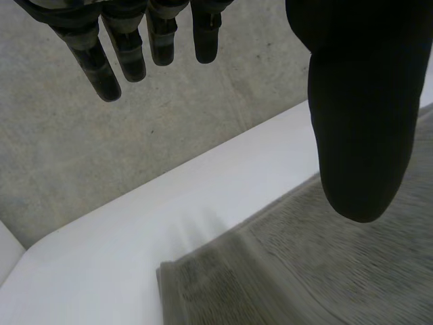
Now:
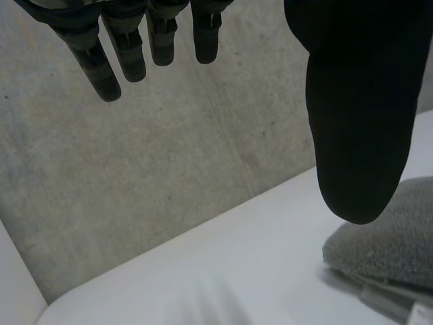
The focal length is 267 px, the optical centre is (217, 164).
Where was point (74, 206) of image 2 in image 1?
[41, 142]
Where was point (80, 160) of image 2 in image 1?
[40, 87]
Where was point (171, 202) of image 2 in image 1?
[154, 136]
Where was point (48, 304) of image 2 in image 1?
[26, 248]
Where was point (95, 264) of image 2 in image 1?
[74, 205]
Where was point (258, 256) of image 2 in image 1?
[260, 190]
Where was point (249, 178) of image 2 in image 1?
[241, 109]
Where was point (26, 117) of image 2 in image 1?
out of view
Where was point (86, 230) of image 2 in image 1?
[58, 169]
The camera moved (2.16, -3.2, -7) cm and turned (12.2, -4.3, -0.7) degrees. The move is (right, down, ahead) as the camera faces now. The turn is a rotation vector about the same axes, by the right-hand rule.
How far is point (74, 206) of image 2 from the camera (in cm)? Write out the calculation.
In image 1: (41, 142)
Lens distortion: small
Without the rotation = (41, 142) rotated by (-12.2, 4.3, 0.7) degrees = (68, 197)
Disparity in y = 197 − 206 = -9 px, too small to triangulate
Depth ≈ 63.8 cm
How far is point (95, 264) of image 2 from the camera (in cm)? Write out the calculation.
In image 1: (74, 205)
Lens distortion: small
Without the rotation = (74, 205) rotated by (-12.2, 4.3, 0.7) degrees = (91, 262)
Disparity in x = 91 − 95 = -4 px, too small to triangulate
Depth ≈ 65.2 cm
